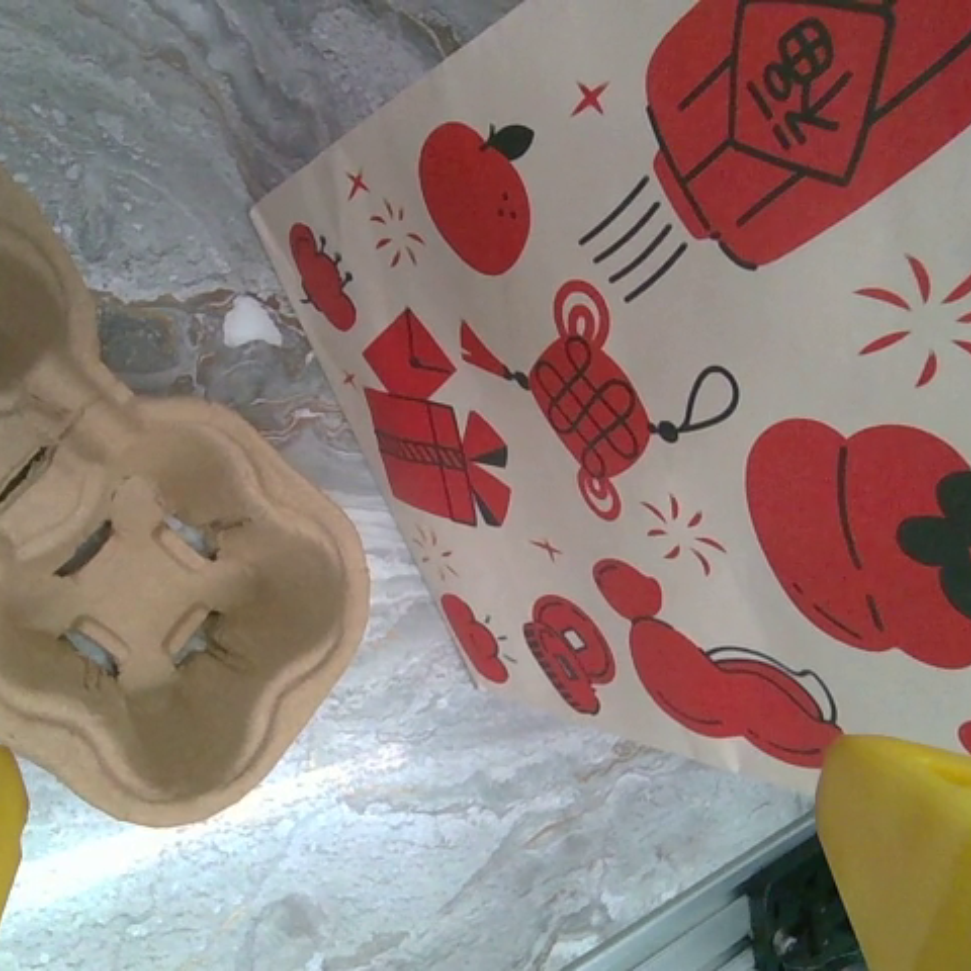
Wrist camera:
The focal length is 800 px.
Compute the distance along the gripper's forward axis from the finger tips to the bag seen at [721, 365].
90 mm

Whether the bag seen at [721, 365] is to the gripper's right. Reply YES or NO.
YES

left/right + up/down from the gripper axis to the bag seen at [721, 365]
right: 63 mm, then up: 24 mm

